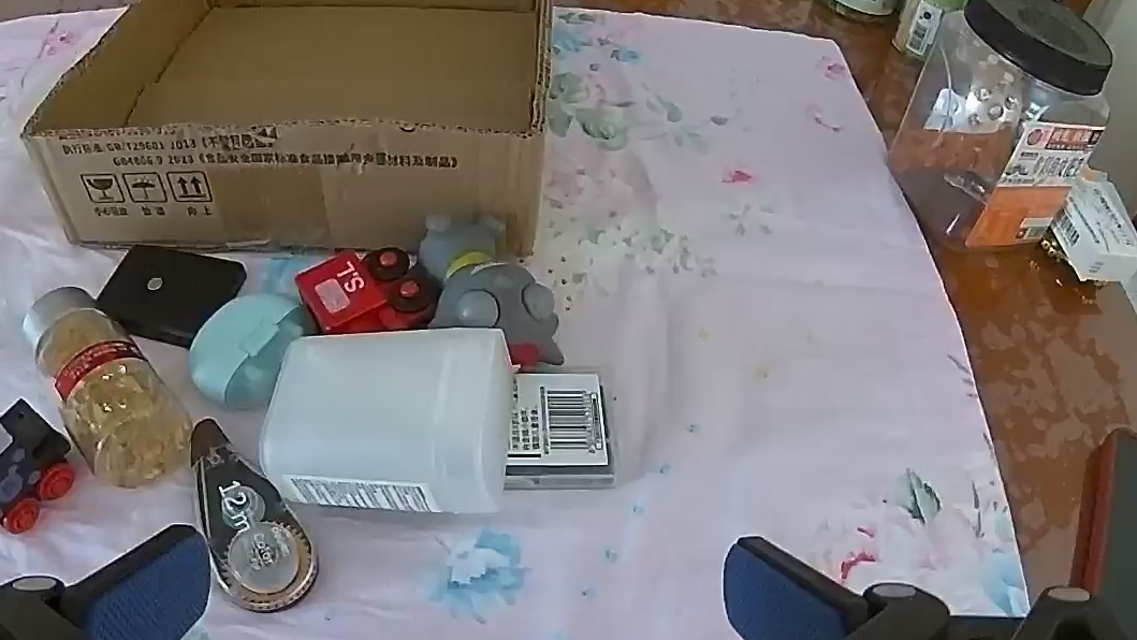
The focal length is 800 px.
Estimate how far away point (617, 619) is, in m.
0.28
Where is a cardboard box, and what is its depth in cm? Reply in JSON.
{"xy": [325, 84], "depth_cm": 46.2}
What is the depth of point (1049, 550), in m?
0.29
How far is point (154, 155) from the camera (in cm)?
34.1
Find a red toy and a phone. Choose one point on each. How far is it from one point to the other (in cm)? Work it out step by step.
Red toy: pixel (349, 292), depth ~ 34.0 cm
Phone: pixel (159, 292), depth ~ 36.5 cm
Difference in the image plane ~ 9.8 cm
Depth difference = 36.5 - 34.0 = 2.5 cm
Total distance = sqrt(difference in the image plane**2 + depth difference**2) = sqrt(9.8**2 + 2.5**2) = 10.1 cm
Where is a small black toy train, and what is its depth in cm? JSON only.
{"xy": [3, 467], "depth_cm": 26.6}
